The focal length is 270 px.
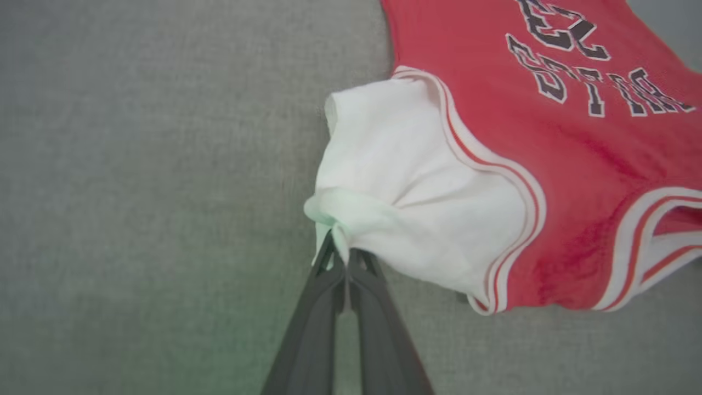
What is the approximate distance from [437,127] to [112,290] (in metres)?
0.18

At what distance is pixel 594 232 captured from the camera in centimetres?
16.1

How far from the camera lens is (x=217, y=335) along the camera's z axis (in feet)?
0.40

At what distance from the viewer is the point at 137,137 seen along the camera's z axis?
0.14m

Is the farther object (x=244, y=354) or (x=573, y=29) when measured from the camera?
(x=573, y=29)

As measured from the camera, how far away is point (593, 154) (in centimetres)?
18.7

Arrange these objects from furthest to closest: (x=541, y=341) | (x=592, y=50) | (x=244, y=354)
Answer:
(x=592, y=50) > (x=541, y=341) > (x=244, y=354)

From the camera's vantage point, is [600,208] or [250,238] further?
[600,208]

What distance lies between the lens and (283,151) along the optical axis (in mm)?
151

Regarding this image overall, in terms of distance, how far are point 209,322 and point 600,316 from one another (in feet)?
0.74

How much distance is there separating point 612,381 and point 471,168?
0.16 meters

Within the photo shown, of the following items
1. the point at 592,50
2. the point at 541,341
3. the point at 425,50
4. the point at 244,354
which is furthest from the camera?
the point at 592,50

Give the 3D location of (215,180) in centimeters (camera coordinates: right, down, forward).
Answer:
(-7.1, -1.5, 14.0)

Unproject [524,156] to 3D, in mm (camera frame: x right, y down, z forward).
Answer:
(110, -33, 167)

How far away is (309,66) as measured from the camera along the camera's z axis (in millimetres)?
171

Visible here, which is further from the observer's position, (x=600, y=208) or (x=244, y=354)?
(x=600, y=208)

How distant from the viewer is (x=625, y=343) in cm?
15.9

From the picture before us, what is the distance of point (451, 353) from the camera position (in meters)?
0.14

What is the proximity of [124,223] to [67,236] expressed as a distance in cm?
2.6

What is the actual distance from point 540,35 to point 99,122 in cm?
33.7

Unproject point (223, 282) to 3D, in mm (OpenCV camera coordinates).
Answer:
(-61, 36, 129)

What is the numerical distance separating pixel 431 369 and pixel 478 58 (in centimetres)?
20.9

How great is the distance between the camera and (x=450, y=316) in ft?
0.47
